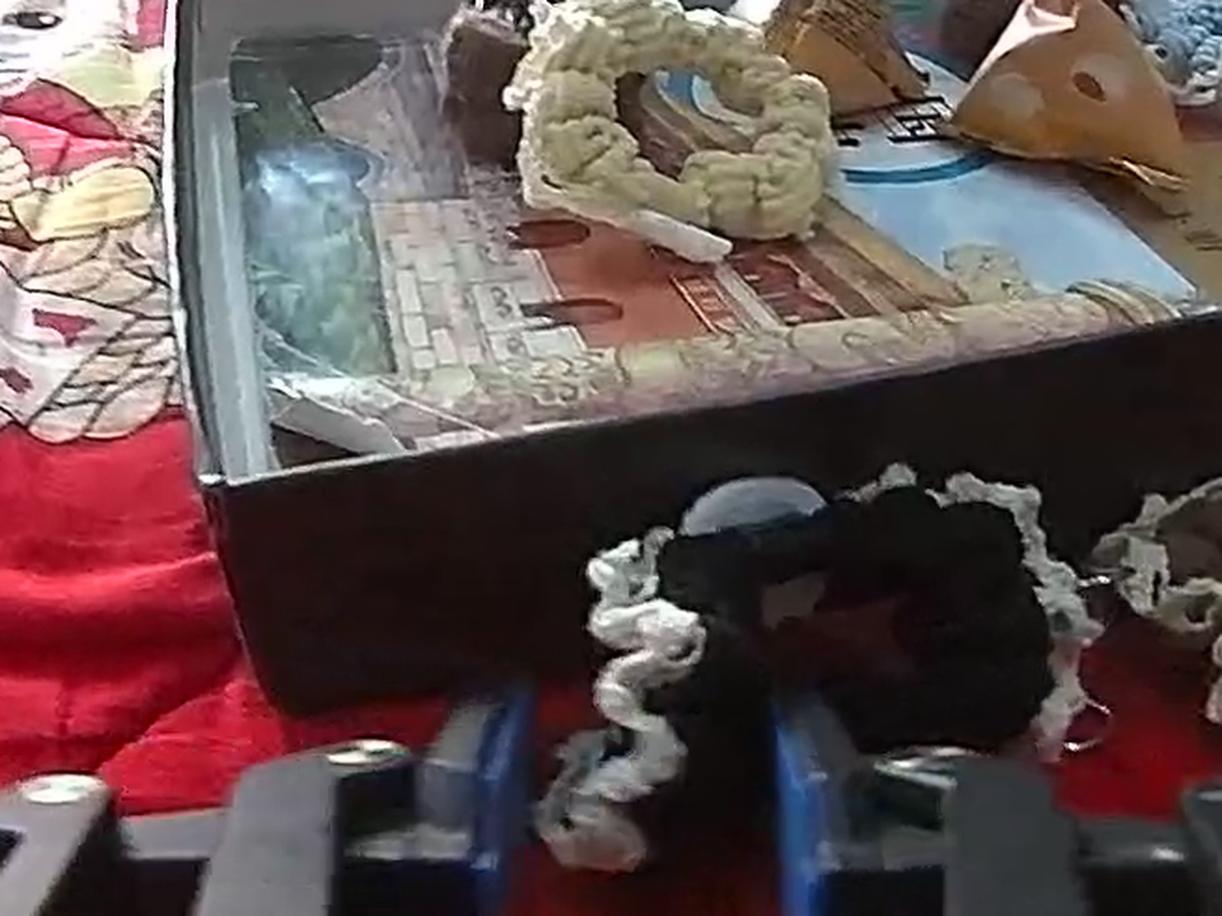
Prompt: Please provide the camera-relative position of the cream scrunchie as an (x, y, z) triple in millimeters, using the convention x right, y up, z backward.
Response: (-8, 60, -254)

